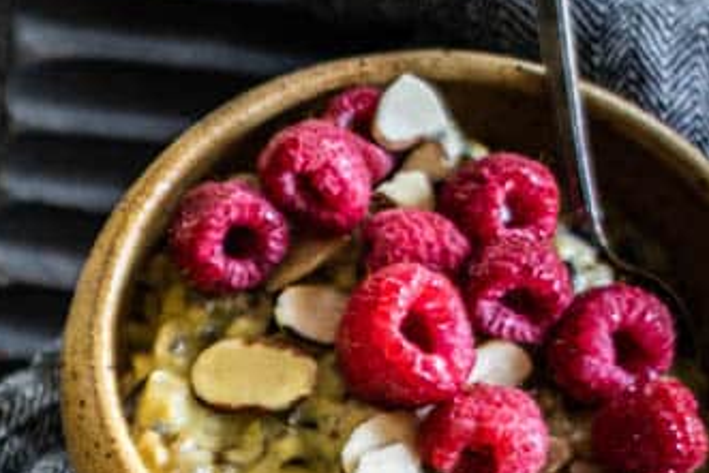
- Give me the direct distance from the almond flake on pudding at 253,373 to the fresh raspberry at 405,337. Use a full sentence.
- The estimated distance from the fresh raspberry at 405,337 to the almond flake on pudding at 253,373 is 2.9 cm.
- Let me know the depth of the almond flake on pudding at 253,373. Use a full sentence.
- From the viewpoint of this photo, the almond flake on pudding at 253,373 is 66.3 cm away.
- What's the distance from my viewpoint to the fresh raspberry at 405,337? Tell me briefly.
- The fresh raspberry at 405,337 sits 65.4 cm from the camera.
